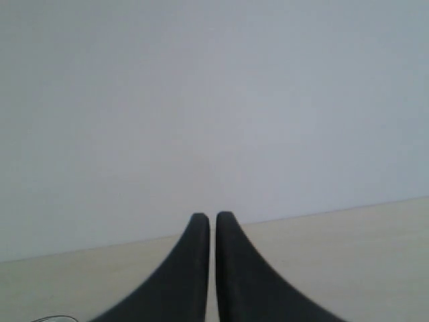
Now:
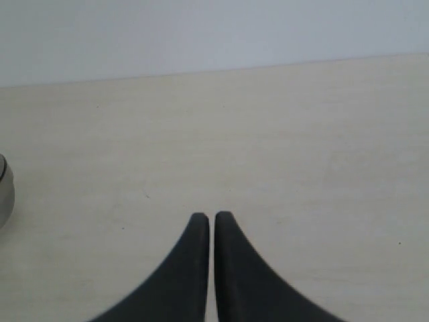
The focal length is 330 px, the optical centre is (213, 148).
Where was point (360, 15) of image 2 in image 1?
[403, 160]
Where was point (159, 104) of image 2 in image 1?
hidden
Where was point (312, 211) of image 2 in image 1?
out of view
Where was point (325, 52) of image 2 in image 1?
[377, 195]
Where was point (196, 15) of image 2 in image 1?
[249, 174]
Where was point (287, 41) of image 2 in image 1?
[337, 188]
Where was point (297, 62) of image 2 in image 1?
[352, 206]
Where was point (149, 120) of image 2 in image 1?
hidden
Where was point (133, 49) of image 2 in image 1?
[196, 207]
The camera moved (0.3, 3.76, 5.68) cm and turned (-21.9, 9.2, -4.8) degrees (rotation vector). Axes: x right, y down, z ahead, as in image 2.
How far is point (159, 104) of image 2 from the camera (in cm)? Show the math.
In image 1: hidden, so can't triangulate
Depth by eye ≈ 57.7 cm
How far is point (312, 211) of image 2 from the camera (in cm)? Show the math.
In image 1: out of view, so can't triangulate
Depth by eye ≈ 34.5 cm
